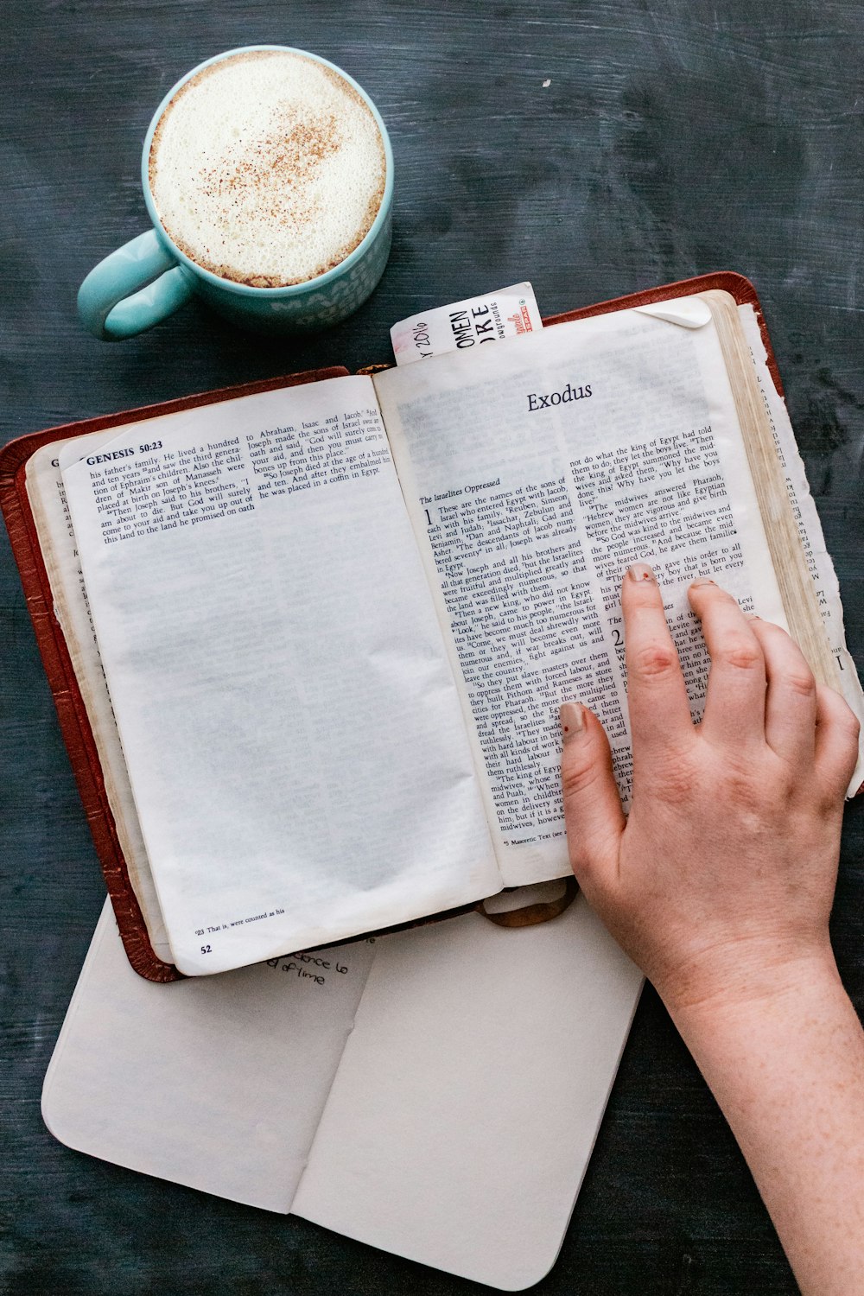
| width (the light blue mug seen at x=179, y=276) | 4 inches |
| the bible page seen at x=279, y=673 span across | 5 inches |
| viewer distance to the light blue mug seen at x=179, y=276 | 16 inches |
